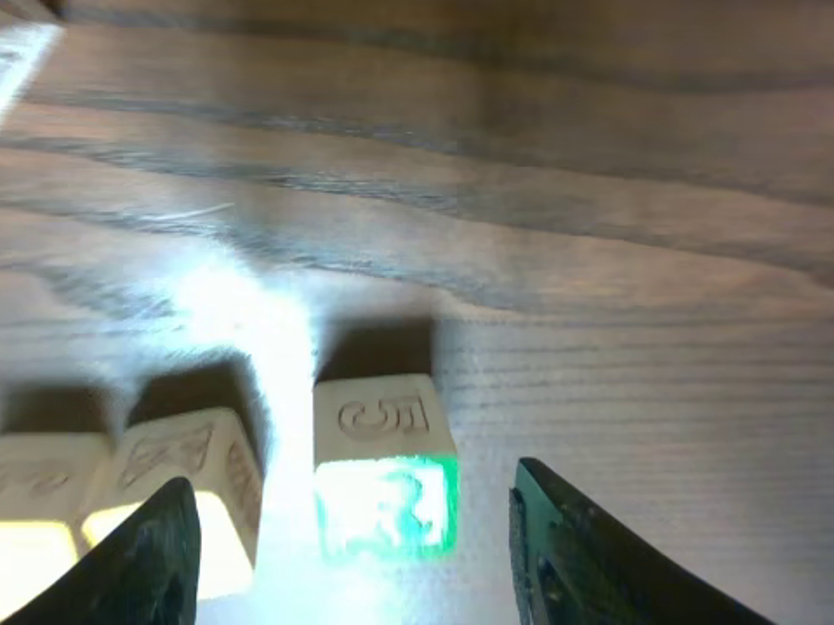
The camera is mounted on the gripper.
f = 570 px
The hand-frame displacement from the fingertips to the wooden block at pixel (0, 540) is 3 inches left, 1 inch down and 1 inch forward.
